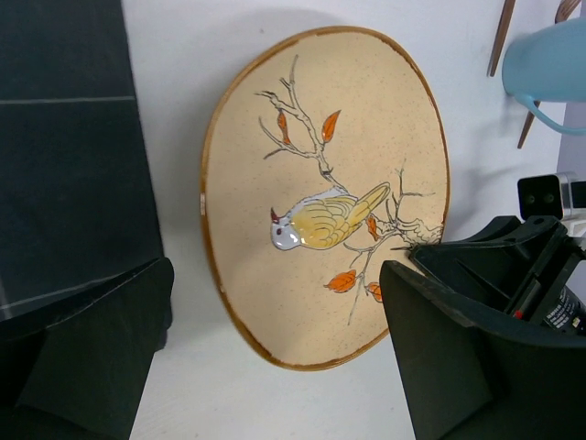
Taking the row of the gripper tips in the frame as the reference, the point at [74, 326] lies below it.
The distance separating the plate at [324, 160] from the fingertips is 7.4 centimeters.
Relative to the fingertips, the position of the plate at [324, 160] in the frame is higher.
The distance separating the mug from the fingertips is 37.2 centimeters.
